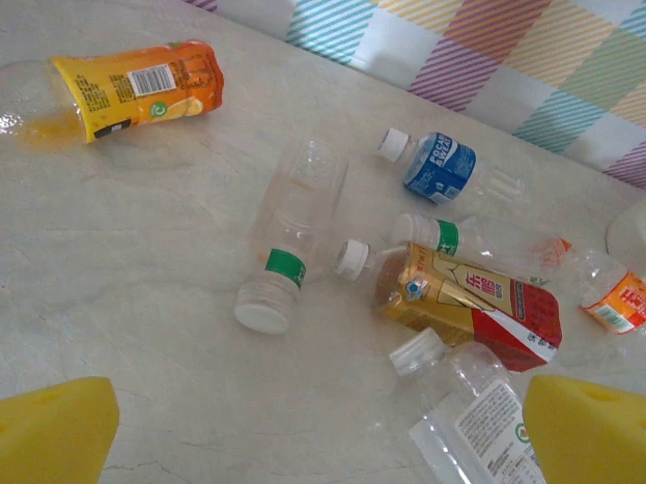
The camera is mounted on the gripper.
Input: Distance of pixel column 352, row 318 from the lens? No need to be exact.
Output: It's 333 millimetres away.
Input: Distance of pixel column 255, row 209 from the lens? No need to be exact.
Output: It's 354 millimetres away.
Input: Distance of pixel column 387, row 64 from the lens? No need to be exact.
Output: It's 525 millimetres away.
